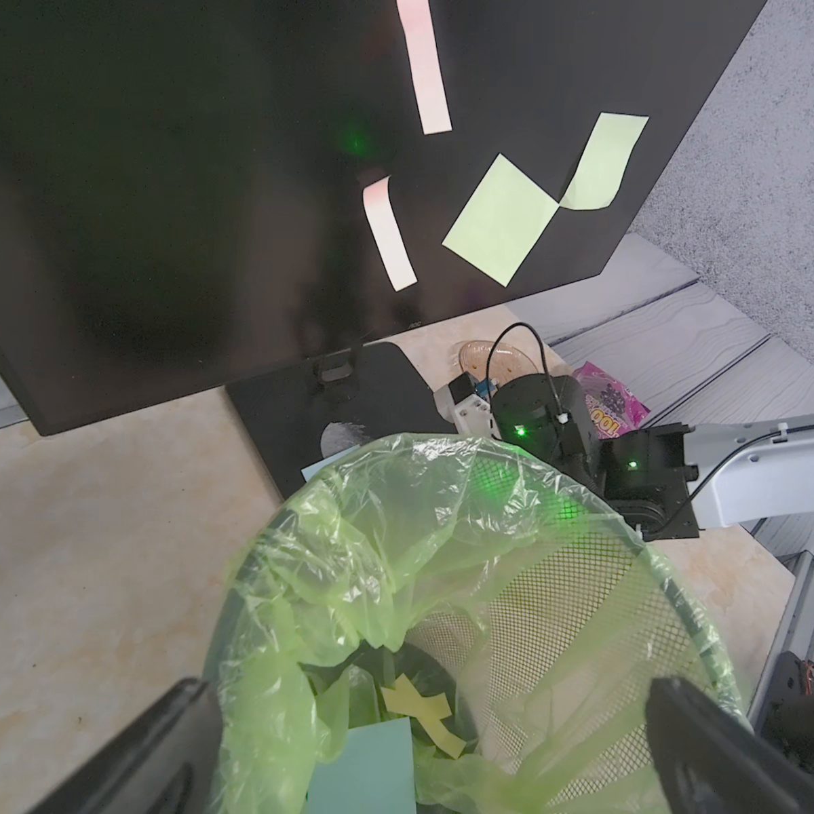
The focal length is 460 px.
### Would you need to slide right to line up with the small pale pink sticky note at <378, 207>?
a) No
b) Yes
a

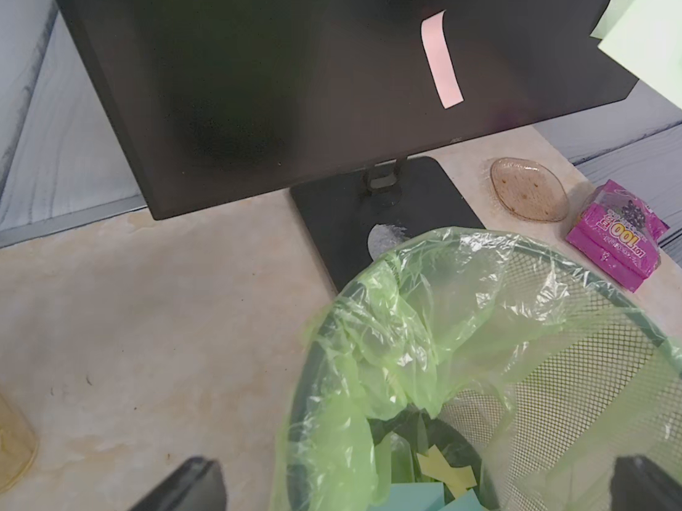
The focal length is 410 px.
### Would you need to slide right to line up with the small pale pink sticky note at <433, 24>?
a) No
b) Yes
b

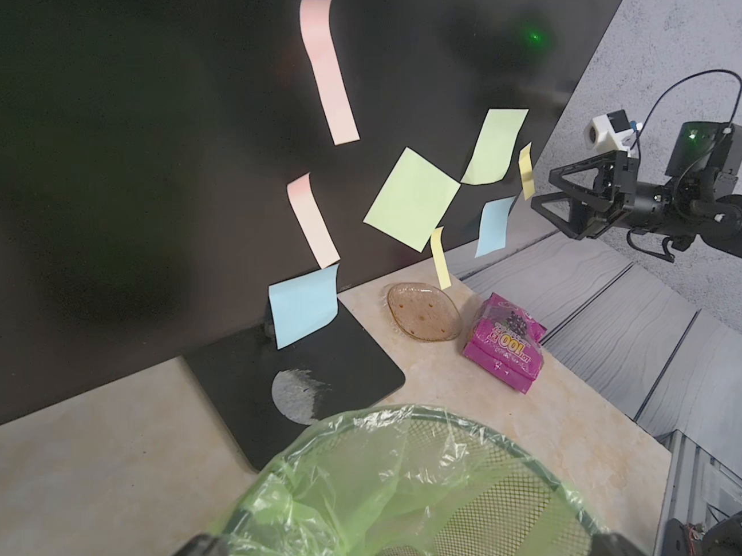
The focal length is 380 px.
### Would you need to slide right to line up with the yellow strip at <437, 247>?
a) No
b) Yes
b

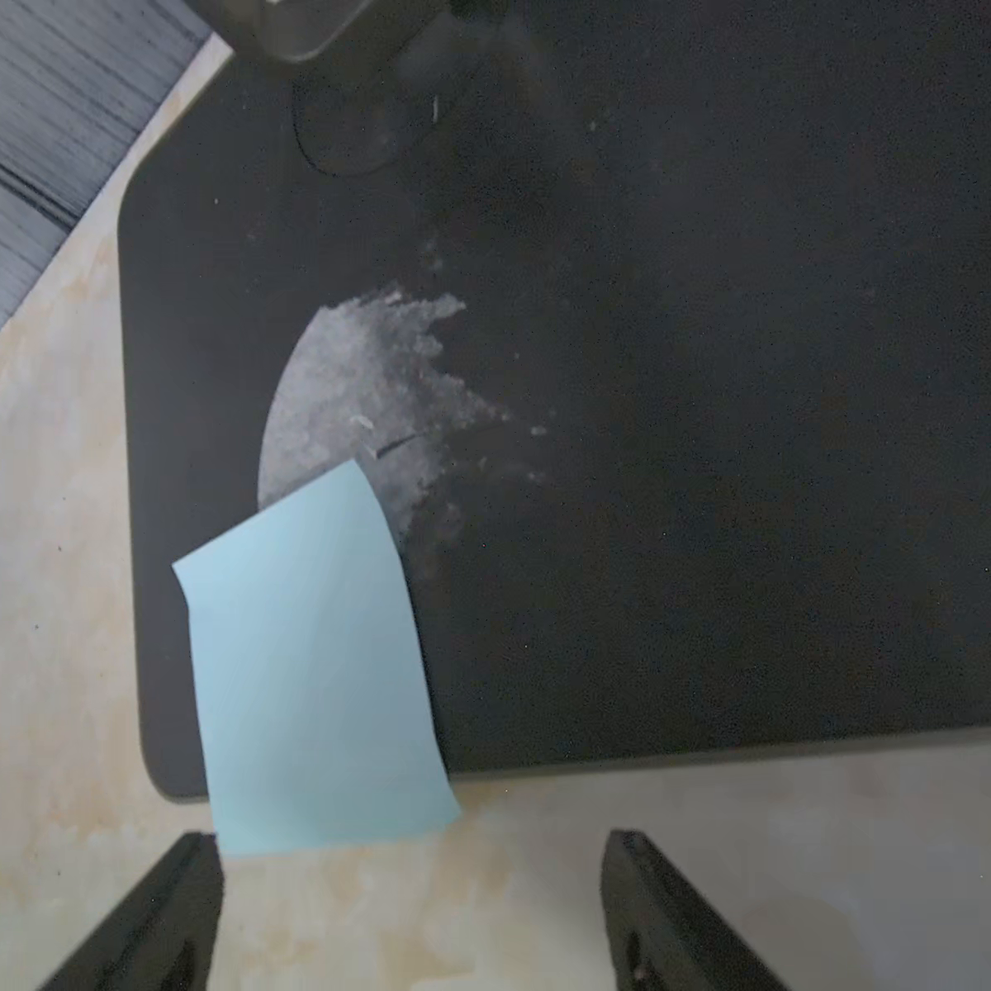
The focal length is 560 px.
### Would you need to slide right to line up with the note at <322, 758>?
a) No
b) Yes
a

